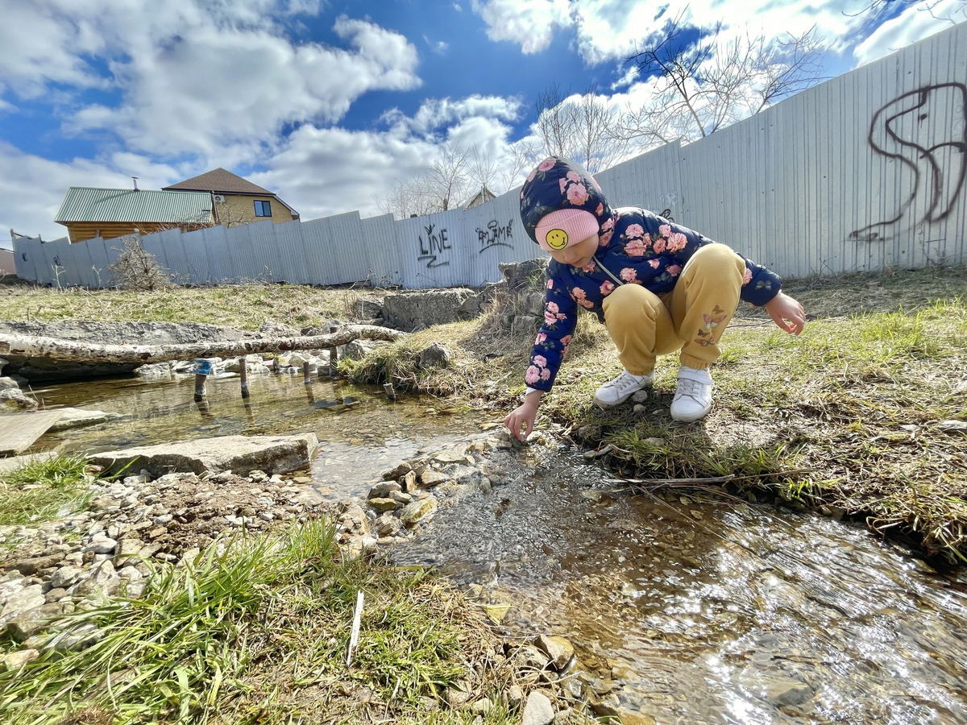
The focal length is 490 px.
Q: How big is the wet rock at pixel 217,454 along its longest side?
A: Approx. 0.91 metres.
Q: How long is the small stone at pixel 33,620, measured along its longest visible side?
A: Approx. 0.13 metres.
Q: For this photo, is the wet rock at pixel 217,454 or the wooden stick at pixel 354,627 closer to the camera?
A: The wooden stick.
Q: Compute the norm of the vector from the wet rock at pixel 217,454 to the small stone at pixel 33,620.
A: Approx. 0.95 metres.
